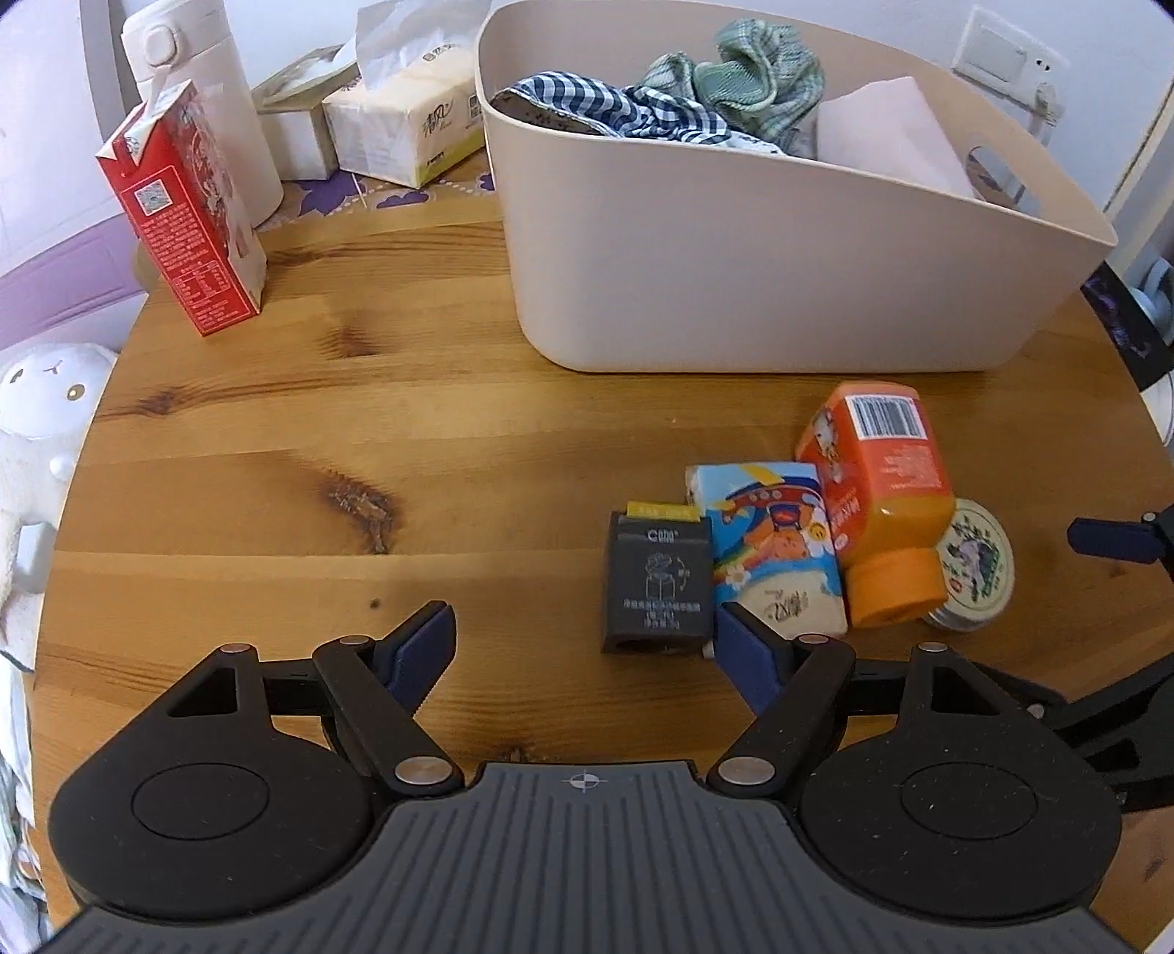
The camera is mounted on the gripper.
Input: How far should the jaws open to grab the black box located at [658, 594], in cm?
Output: I'd say 3.3 cm.
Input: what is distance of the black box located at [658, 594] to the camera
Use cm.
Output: Its depth is about 16.4 cm.
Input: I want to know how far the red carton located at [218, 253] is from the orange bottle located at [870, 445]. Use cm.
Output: Roughly 29.3 cm.
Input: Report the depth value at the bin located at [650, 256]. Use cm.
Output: Around 16.1 cm.
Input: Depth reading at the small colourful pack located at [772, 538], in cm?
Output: About 17.9 cm from the camera.
